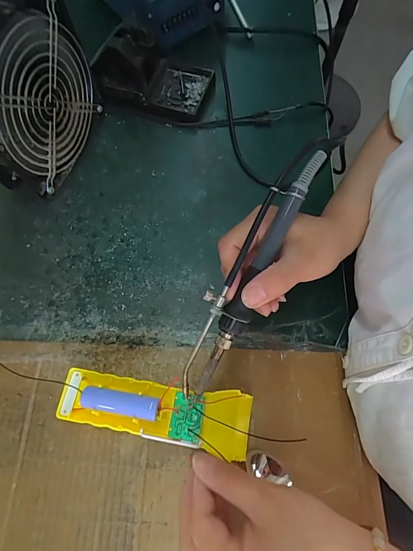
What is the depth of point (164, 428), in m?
0.261
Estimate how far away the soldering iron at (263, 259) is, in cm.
24.2
